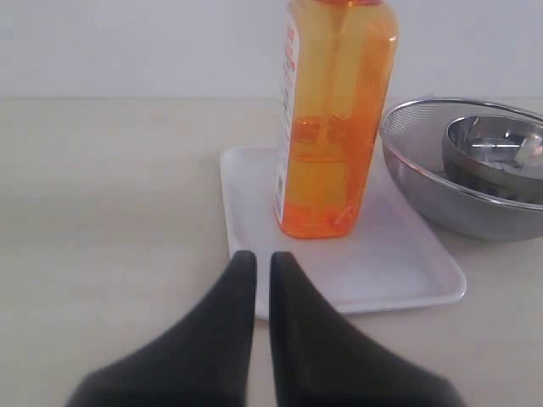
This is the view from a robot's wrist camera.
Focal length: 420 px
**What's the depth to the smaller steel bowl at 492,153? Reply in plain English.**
Maybe 0.472 m.

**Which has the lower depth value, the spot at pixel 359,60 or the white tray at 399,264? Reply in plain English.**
Pretty sure it's the spot at pixel 359,60.

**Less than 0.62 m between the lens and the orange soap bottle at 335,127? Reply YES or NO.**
YES

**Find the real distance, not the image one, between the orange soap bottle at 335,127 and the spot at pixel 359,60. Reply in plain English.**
It's about 0.055 m.

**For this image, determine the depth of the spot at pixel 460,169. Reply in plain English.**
0.416 m, roughly.

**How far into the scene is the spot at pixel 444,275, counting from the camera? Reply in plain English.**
0.365 m.

